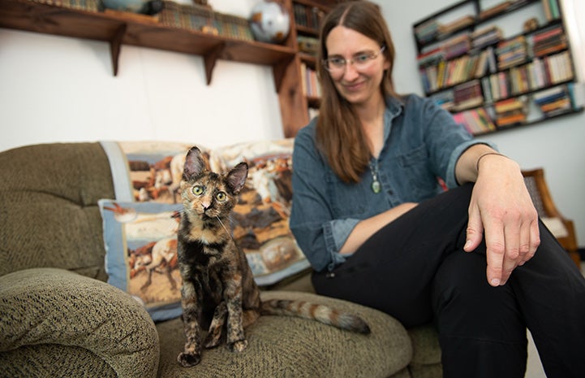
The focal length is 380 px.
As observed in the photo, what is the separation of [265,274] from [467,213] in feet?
2.66

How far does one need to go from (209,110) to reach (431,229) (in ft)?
6.21

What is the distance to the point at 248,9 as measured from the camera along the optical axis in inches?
106

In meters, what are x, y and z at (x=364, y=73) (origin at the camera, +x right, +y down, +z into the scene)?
(0.23, -0.37, 1.22)

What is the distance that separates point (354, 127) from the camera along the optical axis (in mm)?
1261

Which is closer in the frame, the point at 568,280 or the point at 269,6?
the point at 568,280

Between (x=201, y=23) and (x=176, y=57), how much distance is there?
0.25 meters

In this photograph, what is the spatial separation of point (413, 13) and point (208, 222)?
12.1 feet

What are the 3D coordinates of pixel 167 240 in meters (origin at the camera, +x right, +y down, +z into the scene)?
(-0.39, 0.16, 1.19)

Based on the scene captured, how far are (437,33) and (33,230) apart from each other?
3.47 metres

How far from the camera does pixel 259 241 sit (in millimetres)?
1459

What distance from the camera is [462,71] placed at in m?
3.34

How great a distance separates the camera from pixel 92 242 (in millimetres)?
1169

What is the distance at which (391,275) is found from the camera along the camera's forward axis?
3.01 feet

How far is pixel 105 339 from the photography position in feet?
1.85

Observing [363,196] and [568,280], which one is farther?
[363,196]

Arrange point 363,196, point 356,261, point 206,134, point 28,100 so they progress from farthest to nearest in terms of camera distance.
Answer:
point 206,134, point 28,100, point 363,196, point 356,261

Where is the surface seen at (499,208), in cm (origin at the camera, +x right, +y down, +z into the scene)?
(36, 3, 66)

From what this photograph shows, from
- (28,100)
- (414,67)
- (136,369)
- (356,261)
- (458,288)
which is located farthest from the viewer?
(414,67)

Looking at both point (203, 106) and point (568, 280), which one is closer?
point (568, 280)

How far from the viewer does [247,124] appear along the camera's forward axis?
8.73ft

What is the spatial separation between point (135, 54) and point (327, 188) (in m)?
1.54

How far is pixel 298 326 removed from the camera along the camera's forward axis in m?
0.86
